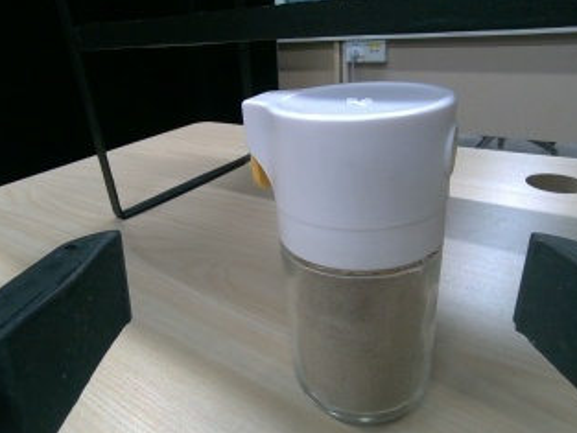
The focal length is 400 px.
### Can you tell if the point at column 23, row 306 is more than 100 mm away from the camera?
No.

### Could you estimate how far the point at column 34, row 280 is from the camera, in mm? Just the number.
67

### I want to know how far the point at column 321, row 46 is from the camera. Use mm. Just the number.
1666

### How far off is the point at column 367, row 23 from whoever took this picture, in mm? Just the number.
170

### how far behind the point at column 80, row 409, depth-wise, is the point at column 133, row 34, in mm? Just the number.
73

